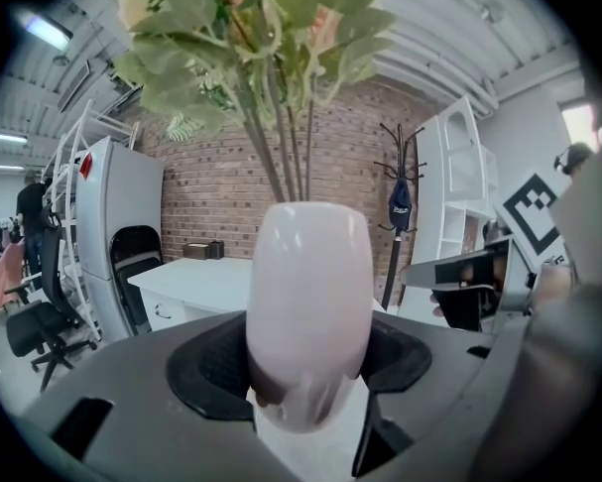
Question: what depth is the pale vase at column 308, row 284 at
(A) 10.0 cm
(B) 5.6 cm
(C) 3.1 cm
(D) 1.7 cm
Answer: B

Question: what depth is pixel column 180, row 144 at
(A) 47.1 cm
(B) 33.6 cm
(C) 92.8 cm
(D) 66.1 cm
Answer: C

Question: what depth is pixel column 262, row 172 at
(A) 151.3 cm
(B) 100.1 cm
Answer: B

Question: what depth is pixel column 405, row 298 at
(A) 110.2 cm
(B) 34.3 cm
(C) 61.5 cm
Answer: A

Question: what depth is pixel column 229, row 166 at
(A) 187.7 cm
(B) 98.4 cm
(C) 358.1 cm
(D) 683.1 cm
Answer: B

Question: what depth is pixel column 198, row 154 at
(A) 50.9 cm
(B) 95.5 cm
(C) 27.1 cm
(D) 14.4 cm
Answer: B

